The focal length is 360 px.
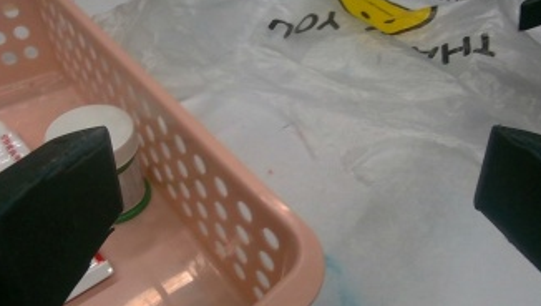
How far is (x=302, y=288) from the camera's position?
103 millimetres

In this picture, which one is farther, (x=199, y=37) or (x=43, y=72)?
(x=199, y=37)

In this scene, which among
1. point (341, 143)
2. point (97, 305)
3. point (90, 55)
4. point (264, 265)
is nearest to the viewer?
point (264, 265)

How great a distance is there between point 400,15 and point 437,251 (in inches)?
11.09

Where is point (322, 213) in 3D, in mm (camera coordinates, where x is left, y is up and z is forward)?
(-32, -37, 221)

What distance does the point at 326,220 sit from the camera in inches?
8.55

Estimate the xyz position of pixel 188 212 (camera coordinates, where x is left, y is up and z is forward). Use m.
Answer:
(0.043, -0.031, 0.191)

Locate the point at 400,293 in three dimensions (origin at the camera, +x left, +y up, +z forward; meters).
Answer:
(-0.070, -0.075, 0.188)

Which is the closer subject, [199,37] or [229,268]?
[229,268]

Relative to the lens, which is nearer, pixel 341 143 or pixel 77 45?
pixel 77 45

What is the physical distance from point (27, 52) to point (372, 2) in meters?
0.334

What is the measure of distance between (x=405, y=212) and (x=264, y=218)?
0.132m

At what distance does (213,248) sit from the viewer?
184mm

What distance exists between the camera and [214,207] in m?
0.159

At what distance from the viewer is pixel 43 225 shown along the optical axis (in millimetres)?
61

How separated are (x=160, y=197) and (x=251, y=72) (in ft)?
0.468

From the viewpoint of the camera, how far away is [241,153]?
25.1 centimetres

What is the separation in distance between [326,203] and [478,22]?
0.938 ft

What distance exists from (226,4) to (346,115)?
188 mm

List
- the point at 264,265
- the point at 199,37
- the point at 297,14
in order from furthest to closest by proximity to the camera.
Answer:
the point at 297,14 → the point at 199,37 → the point at 264,265

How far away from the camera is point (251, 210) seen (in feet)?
0.435

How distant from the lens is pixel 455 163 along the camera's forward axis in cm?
25.5

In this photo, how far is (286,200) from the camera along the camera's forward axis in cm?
22.6
